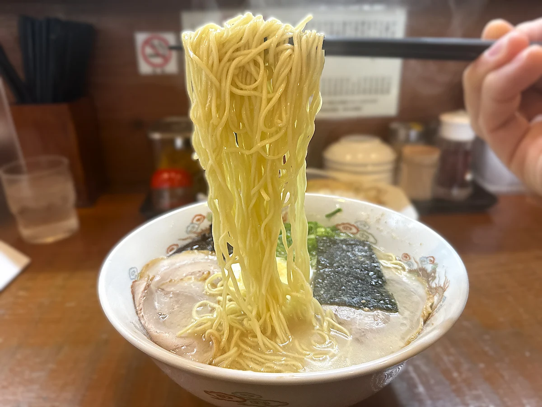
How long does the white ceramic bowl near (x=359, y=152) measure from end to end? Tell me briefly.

Roughly 87 mm.

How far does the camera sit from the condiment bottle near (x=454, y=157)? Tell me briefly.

Around 642 mm.

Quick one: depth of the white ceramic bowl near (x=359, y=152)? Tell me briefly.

Estimated at 639 mm.

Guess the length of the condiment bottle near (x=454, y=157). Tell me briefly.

Around 108 mm long.

